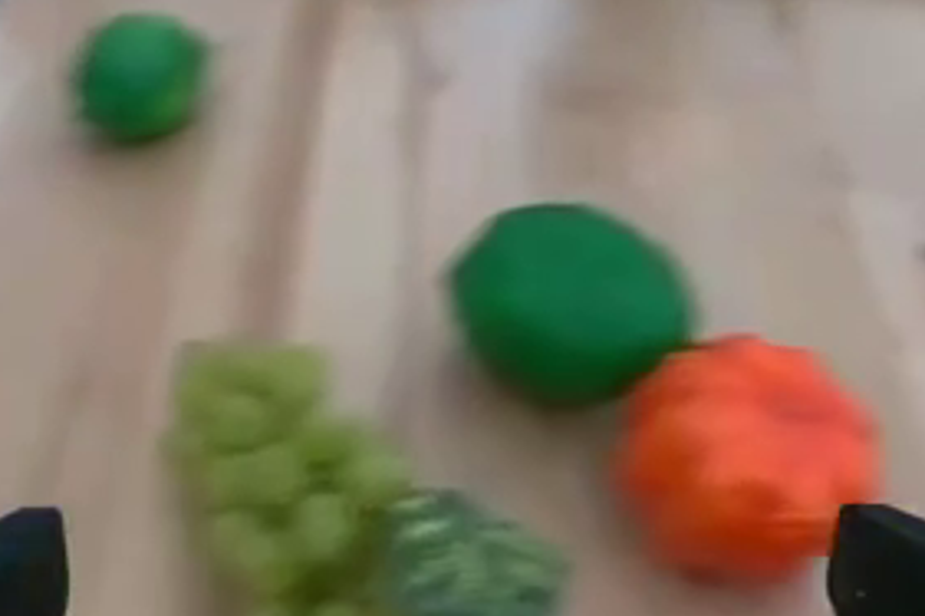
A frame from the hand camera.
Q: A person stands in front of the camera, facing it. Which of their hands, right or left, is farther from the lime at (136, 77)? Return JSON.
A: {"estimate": "left"}
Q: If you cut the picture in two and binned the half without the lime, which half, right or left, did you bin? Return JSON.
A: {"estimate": "right"}
